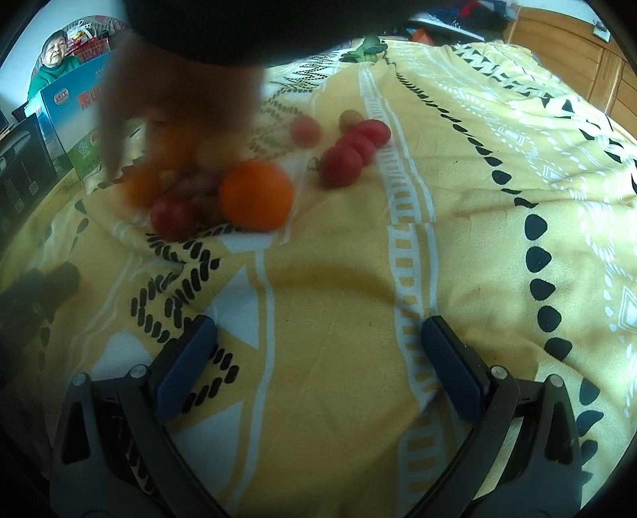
red tomato pixel - x=171, y=217
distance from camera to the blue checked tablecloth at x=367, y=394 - blue checked tablecloth not found
